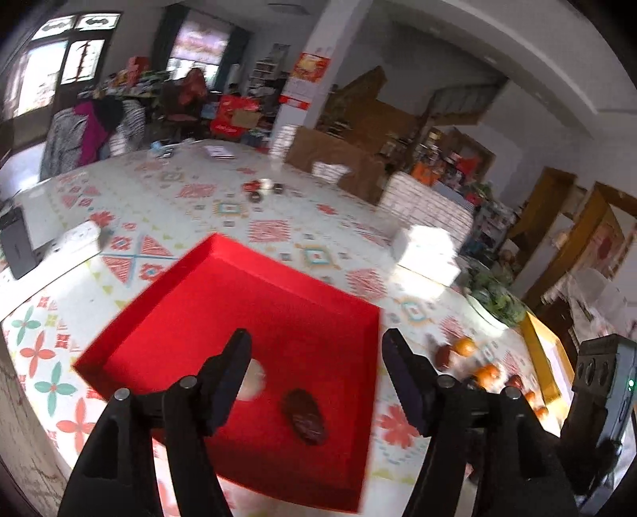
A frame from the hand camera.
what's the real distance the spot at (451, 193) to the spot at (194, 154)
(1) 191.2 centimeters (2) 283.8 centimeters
2
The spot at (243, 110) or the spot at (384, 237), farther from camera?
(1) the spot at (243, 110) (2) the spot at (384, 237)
1
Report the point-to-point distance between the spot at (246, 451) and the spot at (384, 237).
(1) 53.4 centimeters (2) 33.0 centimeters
1
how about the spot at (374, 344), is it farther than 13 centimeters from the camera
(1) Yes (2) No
1
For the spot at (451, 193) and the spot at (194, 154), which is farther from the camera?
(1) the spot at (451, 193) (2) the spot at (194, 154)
1
